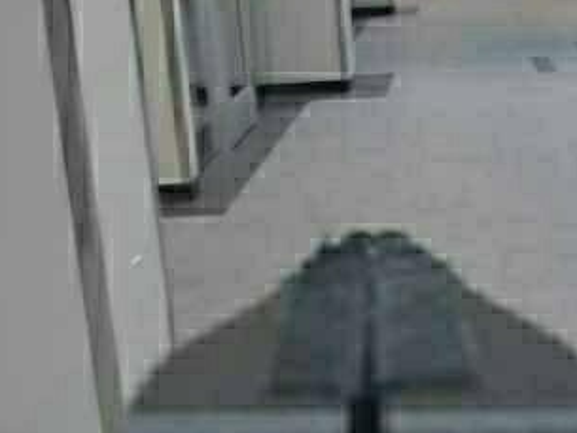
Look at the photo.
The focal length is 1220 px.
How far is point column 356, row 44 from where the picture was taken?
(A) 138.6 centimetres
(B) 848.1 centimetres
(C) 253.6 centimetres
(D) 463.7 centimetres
B
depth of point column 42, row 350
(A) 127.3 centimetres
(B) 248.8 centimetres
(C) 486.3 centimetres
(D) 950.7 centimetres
B
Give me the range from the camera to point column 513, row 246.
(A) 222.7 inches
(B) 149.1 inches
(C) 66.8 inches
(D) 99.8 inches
B
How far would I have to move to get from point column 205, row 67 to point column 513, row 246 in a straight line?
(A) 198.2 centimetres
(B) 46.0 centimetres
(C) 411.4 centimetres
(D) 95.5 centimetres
A
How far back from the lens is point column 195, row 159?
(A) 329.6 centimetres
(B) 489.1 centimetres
B
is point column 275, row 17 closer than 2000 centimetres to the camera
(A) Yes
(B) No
A
